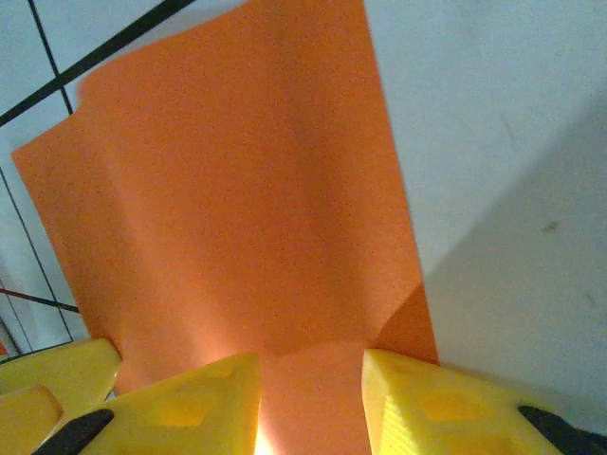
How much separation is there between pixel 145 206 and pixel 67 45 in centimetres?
5.8

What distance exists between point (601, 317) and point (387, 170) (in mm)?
43

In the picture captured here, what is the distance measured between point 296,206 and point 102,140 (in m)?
0.08

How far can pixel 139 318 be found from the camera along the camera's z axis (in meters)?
0.16

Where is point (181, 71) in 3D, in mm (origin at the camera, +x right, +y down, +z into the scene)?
(-31, -41, 96)

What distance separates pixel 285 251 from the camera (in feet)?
0.32

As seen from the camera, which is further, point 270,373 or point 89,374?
point 89,374

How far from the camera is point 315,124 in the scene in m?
0.08

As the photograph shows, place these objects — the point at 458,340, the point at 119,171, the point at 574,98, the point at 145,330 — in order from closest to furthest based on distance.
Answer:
the point at 574,98, the point at 458,340, the point at 119,171, the point at 145,330

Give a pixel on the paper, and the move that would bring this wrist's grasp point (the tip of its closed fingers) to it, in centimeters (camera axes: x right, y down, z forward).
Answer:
(238, 190), offset (-1.9, -4.5, 0.5)

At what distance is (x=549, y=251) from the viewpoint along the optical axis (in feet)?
0.20

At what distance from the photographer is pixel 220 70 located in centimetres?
8.8

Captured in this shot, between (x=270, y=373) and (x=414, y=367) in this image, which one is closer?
(x=414, y=367)

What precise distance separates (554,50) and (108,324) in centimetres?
19.7

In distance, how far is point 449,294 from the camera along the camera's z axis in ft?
0.24

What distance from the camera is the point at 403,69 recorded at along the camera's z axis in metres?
0.07

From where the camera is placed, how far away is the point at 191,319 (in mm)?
134

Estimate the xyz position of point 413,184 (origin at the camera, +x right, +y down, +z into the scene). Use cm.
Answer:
(2.1, -0.9, 7.1)
